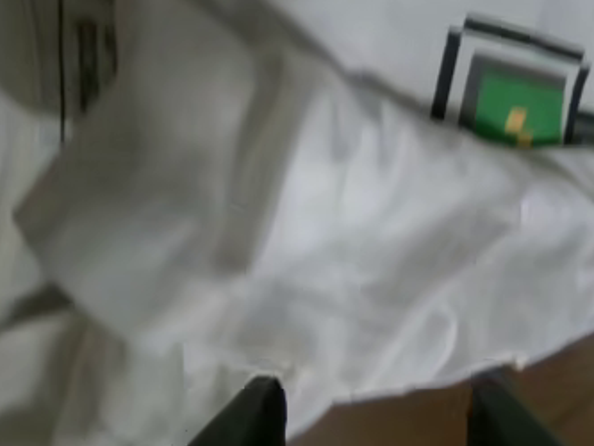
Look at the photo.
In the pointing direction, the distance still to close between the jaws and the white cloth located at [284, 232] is 77 mm.
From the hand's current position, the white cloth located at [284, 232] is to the left.
